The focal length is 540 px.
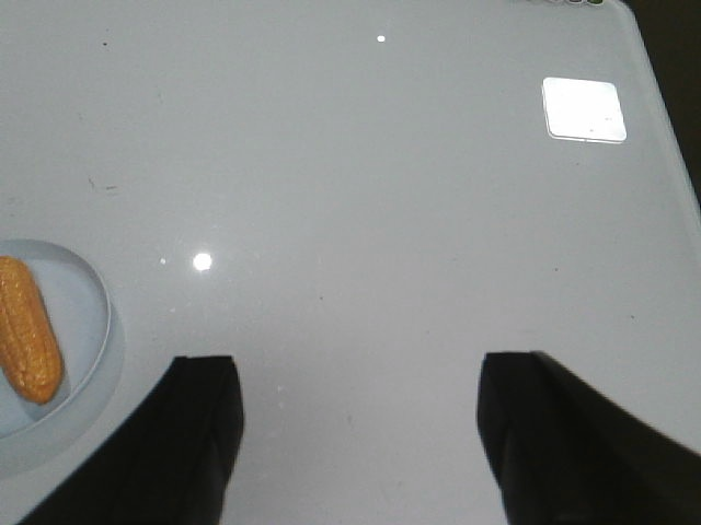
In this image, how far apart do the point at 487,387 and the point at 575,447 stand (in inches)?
0.86

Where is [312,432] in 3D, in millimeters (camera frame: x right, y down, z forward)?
(-27, 146, 432)

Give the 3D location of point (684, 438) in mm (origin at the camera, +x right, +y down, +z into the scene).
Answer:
(277, 155, 447)

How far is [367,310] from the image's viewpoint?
49.0 centimetres

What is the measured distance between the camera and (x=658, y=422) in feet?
1.483

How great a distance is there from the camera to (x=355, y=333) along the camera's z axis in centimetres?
47.8

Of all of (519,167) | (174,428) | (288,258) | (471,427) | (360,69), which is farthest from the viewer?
(360,69)

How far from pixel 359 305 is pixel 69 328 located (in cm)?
25.1

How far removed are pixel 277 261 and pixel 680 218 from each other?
41.8cm

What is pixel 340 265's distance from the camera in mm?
512

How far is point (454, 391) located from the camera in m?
0.456

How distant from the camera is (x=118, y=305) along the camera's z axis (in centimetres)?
47.9

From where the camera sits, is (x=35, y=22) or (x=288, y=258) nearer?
(x=288, y=258)

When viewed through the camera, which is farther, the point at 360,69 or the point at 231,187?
the point at 360,69

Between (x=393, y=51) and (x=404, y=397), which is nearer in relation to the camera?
(x=404, y=397)

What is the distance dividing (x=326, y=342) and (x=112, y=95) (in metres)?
0.379

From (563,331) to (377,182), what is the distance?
9.14 inches

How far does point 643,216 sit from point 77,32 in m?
0.680

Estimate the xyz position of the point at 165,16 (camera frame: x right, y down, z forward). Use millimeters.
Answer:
(-227, -292, 682)

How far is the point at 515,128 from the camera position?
0.618 metres

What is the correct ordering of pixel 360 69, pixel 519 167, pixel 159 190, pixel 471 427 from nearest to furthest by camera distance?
pixel 471 427 → pixel 159 190 → pixel 519 167 → pixel 360 69

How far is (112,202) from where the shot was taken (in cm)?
53.4

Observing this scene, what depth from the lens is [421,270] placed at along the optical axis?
51.5 cm
